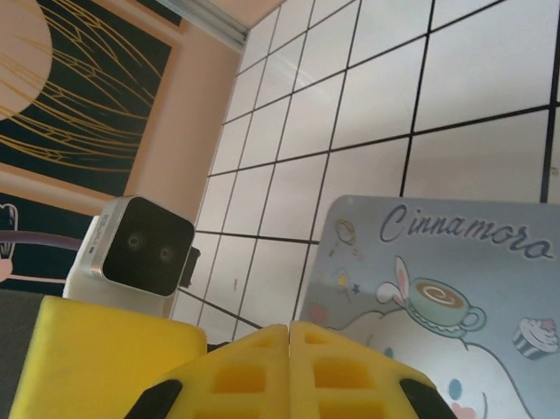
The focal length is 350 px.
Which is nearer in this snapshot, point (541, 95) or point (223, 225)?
point (541, 95)

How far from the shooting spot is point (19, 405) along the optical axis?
64 mm

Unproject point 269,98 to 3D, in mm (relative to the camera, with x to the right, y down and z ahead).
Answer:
(-15, -166, 525)

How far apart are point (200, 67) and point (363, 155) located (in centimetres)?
49.8

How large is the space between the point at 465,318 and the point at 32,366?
0.154m

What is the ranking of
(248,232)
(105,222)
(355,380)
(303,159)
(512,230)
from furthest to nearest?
(248,232), (303,159), (105,222), (512,230), (355,380)

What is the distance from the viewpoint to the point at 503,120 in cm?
23.8

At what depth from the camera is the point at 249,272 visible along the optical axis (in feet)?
1.420

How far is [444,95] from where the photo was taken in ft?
0.927

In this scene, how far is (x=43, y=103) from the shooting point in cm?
55.4

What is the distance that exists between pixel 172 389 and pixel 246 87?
0.598m

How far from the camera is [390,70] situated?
0.340 m

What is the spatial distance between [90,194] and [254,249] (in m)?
0.333

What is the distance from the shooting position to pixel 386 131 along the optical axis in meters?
0.321

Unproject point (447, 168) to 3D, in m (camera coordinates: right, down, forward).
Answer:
(0.126, -0.031, 0.262)

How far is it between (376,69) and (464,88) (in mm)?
109

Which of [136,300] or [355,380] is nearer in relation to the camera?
[355,380]

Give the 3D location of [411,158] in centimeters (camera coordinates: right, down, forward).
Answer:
(10.9, -4.2, 29.1)

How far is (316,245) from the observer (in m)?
0.352

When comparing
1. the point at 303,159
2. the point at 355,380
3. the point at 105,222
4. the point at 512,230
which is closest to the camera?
the point at 355,380

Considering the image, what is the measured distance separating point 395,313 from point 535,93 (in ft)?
0.575

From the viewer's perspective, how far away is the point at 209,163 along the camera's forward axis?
0.652 metres

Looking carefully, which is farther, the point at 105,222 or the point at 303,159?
the point at 303,159
